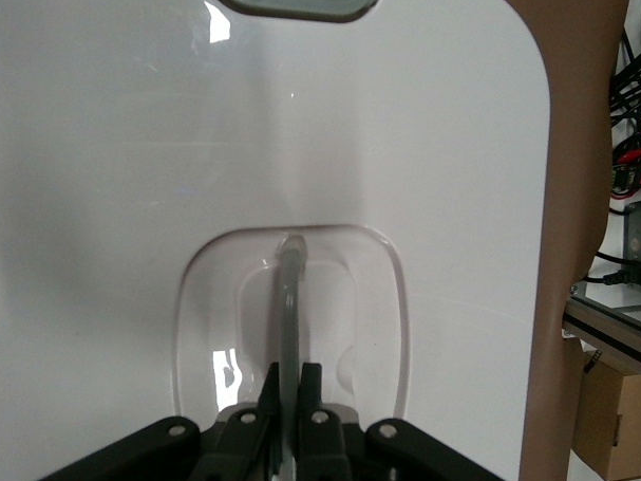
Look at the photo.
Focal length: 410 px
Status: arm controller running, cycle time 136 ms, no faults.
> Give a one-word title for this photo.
Grasping
> What's the range from the camera to the point at (308, 477)?
0.09 m.
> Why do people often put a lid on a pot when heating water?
A lid keeps the heat in, so the water boils sooner.
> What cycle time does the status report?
136 ms
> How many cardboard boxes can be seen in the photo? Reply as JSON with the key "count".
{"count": 1}
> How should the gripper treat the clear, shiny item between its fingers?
Hold it gently, without squeezing hard.
> please estimate depth for the cardboard carton at pixel (613, 426)
0.55 m.
